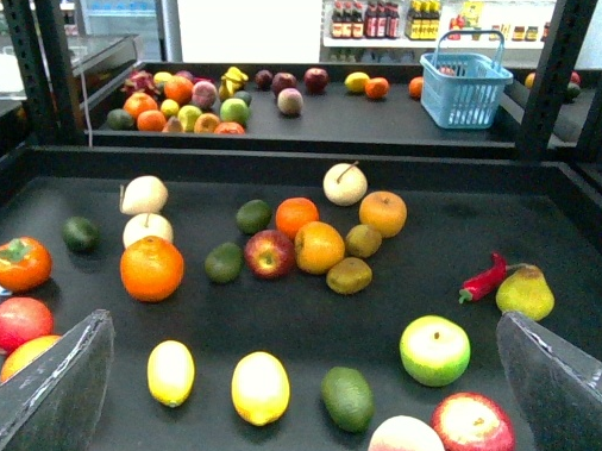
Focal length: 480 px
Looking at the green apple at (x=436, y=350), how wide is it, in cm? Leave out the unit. 8.4
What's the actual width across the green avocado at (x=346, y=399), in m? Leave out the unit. 0.060
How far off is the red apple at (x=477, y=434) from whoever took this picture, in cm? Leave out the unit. 46.6
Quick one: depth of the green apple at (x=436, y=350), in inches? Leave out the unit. 22.4
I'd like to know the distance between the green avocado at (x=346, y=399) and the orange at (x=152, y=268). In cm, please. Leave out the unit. 32.8
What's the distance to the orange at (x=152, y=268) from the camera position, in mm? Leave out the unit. 689
